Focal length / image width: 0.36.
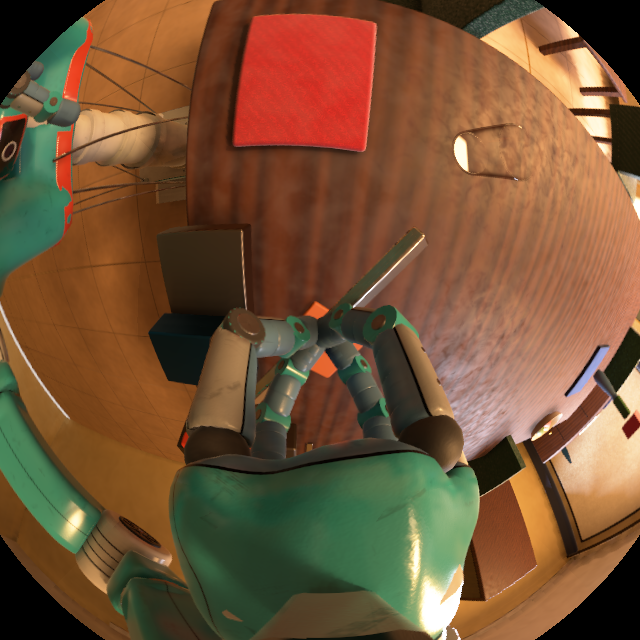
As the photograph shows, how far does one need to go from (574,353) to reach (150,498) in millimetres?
4479

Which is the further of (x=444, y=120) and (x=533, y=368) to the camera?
(x=533, y=368)

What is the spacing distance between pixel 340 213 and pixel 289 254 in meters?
0.097

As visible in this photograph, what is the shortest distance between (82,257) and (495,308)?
7.007 ft

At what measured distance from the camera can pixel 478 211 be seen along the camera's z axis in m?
0.296

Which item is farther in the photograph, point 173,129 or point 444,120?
point 173,129

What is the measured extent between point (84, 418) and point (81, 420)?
33.5 cm

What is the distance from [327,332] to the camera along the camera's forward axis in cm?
10.5

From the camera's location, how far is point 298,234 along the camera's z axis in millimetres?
320

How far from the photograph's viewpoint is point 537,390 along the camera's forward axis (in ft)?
2.069

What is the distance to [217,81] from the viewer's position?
17.8cm

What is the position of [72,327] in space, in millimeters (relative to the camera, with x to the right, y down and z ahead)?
(-2273, 69, 1258)

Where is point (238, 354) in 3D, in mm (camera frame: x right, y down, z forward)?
(-23, 10, 61)

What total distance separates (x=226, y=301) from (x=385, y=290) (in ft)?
0.821

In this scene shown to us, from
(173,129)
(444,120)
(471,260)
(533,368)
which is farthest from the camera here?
(533,368)

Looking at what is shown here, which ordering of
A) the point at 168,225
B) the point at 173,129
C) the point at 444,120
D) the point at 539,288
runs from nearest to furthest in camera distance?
the point at 444,120
the point at 539,288
the point at 173,129
the point at 168,225

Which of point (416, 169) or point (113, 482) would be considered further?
point (113, 482)

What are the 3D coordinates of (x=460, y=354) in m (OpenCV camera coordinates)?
(0.326, 0.080, 0.468)

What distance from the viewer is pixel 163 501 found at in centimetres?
201.7

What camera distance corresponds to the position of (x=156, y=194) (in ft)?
2.563

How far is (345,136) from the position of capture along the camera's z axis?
0.763ft

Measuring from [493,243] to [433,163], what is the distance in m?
0.187

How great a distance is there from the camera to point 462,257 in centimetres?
34.2
